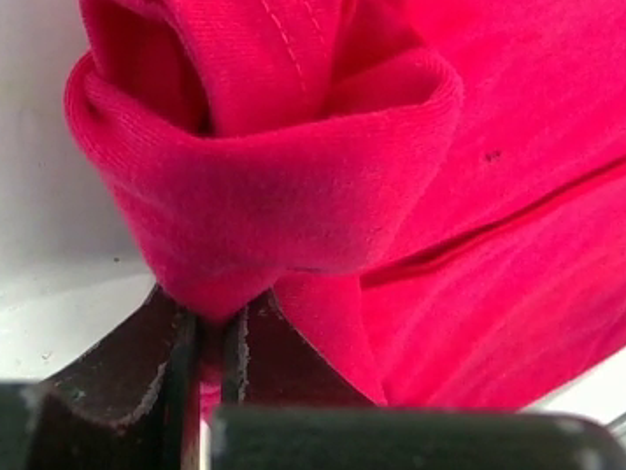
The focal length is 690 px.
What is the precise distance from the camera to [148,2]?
0.095 m

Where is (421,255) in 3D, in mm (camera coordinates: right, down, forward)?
(28, 5, 185)

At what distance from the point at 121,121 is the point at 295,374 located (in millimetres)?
44

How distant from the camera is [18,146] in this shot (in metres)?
0.115

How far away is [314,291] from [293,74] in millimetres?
54

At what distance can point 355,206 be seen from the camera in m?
0.112

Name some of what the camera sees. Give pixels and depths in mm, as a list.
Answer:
- small loose roll (255, 113): 106 mm

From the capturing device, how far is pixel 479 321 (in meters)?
0.222

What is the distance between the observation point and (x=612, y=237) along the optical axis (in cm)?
23.2

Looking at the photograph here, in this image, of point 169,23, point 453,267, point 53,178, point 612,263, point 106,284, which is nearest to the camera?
point 169,23

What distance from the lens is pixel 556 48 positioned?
158 millimetres

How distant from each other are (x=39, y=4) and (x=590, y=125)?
0.142 metres

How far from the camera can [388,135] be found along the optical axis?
4.29 inches

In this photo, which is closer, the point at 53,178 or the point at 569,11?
the point at 53,178

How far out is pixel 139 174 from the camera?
0.099 metres

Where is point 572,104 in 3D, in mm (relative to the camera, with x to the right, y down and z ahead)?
(65, -33, 175)

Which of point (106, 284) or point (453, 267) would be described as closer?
point (106, 284)

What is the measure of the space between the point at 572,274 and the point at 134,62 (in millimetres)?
179
